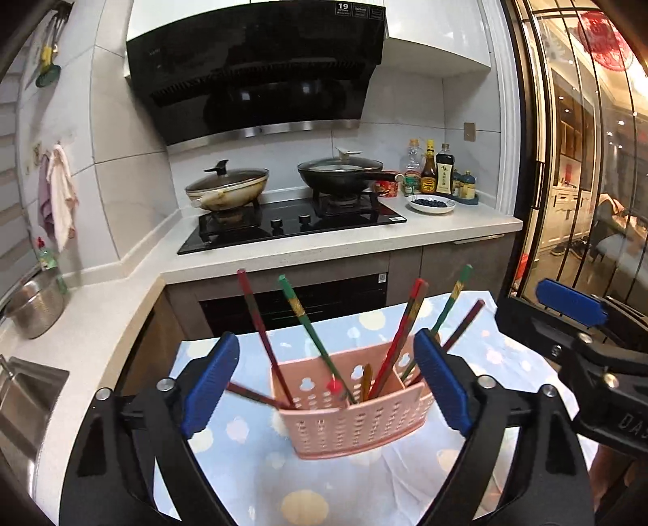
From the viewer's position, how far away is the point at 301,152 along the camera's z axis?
108.2cm

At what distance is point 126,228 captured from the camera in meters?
0.609

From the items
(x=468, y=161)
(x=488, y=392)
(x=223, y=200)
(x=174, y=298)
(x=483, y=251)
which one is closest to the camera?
(x=488, y=392)

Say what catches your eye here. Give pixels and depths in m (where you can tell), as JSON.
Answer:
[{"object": "pink perforated utensil basket", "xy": [357, 421], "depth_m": 0.208}, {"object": "blue spotted cloth", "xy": [259, 478]}]

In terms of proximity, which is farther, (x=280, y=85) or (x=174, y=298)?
(x=280, y=85)

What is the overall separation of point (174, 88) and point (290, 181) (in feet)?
2.265

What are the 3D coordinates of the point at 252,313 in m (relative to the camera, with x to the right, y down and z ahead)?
(-0.061, 0.043, 0.205)

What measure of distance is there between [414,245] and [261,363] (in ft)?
1.822

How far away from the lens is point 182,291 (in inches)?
25.42

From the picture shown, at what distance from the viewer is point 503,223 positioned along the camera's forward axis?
0.780m

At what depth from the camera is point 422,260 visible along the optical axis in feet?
2.526

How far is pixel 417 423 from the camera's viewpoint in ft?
0.892

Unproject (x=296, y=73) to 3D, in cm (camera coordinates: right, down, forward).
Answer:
(-10.7, -71.3, 73.7)

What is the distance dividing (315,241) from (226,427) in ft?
1.722

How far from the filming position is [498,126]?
76.0 centimetres

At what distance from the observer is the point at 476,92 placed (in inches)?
31.53

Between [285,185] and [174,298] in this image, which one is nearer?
[174,298]

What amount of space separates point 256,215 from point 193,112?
52.9 cm
